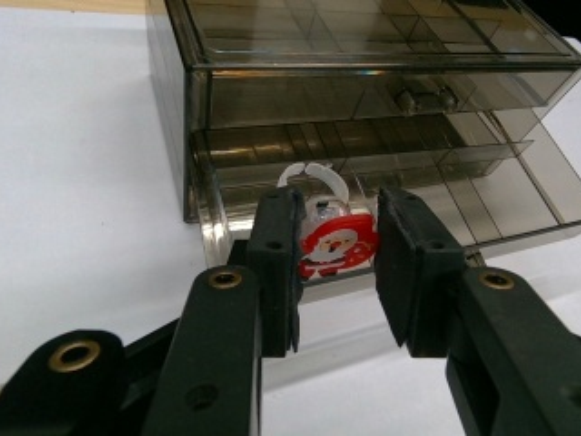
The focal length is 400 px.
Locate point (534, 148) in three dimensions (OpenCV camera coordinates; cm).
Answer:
(16.1, -4.6, 25.0)

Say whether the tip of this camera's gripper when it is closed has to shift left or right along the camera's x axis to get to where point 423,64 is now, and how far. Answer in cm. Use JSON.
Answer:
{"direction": "right", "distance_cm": 4.6}

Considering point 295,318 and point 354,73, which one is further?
point 354,73

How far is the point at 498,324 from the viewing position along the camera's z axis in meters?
0.060

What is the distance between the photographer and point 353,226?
0.318 feet

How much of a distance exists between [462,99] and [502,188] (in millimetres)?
104

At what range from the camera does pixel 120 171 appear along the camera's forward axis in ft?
0.774

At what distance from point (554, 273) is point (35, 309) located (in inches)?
12.20

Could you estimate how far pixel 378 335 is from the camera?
8.32 inches

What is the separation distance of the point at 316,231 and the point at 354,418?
0.130m

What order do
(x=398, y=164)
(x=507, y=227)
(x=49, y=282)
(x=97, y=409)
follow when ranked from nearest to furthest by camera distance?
(x=97, y=409) → (x=49, y=282) → (x=398, y=164) → (x=507, y=227)

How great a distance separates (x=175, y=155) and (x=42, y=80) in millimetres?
123

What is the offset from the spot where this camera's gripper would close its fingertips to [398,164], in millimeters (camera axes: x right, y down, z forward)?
(47, -39, 113)

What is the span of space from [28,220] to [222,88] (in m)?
0.131

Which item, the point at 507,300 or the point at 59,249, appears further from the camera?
the point at 59,249

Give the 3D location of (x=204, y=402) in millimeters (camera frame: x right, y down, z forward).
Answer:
(-11, 24, 52)

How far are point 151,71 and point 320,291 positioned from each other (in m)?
0.204

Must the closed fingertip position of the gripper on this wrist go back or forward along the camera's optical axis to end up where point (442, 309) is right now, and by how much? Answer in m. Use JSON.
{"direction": "back", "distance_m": 0.032}

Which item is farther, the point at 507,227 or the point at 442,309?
the point at 507,227

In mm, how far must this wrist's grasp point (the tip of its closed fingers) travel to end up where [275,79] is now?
81

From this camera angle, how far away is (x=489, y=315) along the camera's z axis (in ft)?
0.204

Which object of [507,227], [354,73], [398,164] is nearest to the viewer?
[354,73]

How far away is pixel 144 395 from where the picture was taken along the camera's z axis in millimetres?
66

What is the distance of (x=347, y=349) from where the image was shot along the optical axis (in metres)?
0.203

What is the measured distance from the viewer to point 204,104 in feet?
0.519

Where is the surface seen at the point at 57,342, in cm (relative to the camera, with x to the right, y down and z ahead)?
(-3.6, 1.9, 6.3)

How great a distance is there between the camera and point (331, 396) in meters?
0.189
